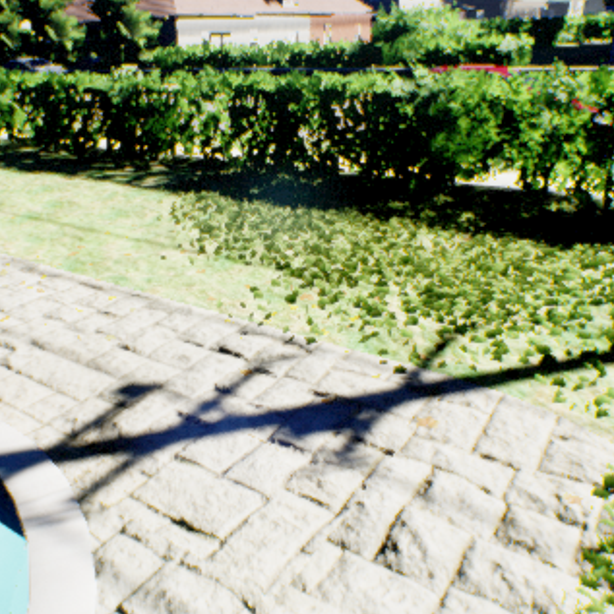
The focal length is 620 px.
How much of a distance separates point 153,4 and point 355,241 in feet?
116

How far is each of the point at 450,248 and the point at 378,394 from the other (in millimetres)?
3552

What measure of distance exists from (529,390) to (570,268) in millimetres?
2730

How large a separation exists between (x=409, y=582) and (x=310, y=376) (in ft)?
6.77

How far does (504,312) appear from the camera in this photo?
596 centimetres

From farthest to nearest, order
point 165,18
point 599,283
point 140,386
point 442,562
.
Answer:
point 165,18 → point 599,283 → point 140,386 → point 442,562

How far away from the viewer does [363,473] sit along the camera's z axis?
3.91 metres

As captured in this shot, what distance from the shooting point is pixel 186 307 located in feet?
20.5

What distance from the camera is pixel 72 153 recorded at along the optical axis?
14589 mm

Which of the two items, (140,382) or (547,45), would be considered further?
(547,45)

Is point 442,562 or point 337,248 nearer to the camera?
point 442,562

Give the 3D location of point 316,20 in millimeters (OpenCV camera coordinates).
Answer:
(560, -22192, 48229)

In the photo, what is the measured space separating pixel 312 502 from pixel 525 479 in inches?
51.5

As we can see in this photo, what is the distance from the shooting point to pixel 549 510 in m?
3.64

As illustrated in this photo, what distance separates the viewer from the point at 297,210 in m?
9.31

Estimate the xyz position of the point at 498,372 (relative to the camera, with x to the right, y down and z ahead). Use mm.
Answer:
(1493, 521, 5053)

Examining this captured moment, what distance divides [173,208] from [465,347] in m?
5.73

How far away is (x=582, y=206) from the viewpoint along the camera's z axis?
930 cm

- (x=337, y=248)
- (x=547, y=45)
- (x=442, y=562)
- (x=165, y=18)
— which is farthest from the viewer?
(x=547, y=45)

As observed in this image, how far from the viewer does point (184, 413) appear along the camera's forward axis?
14.8 ft

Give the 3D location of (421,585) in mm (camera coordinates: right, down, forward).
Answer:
(554, 1385, 3136)

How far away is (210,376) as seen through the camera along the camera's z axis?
4.98m
